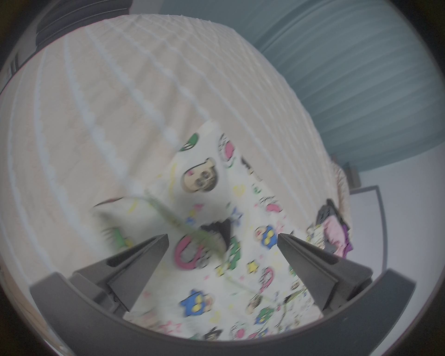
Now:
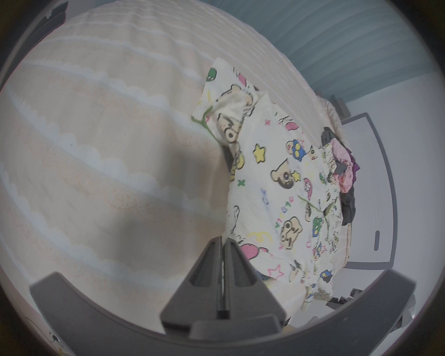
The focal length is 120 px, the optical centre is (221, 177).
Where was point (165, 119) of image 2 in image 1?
[119, 186]
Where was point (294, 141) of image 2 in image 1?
[268, 227]
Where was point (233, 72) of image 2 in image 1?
[219, 141]
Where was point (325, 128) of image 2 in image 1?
[327, 201]
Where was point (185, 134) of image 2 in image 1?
[131, 206]
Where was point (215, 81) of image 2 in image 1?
[191, 151]
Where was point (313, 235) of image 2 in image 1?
[257, 322]
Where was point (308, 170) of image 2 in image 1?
[276, 259]
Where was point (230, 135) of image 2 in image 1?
moved
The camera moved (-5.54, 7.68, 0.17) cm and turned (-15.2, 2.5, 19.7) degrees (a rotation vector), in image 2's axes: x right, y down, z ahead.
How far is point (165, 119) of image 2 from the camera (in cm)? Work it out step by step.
Same point in image 1: (119, 186)
Lens distortion: too large to triangulate
Depth by eye ≈ 10.3 cm
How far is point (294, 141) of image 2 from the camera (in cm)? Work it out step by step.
Same point in image 1: (268, 227)
Lens distortion: too large to triangulate
Depth by eye ≈ 21.8 cm
